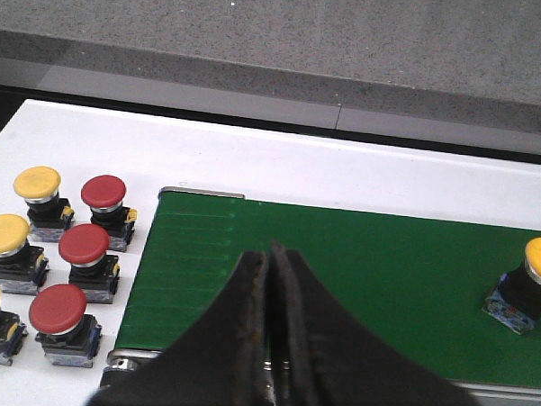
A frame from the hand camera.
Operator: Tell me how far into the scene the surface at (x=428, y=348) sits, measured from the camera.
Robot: approx. 33.6 cm
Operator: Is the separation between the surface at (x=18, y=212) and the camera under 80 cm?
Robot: yep
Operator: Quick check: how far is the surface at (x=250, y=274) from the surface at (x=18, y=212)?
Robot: approx. 43.8 cm
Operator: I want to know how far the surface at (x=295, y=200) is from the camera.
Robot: approx. 51.3 cm
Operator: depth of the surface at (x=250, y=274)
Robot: approx. 10.2 cm
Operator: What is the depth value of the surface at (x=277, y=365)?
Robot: approx. 10.5 cm
